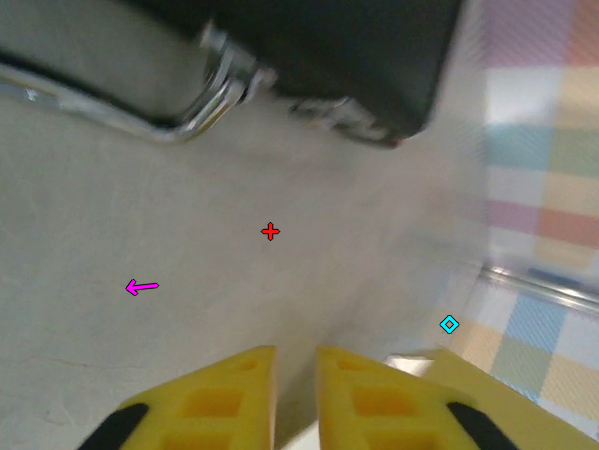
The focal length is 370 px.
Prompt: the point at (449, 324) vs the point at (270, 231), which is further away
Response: point at (449, 324)

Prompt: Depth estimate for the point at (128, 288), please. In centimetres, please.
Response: 15.2

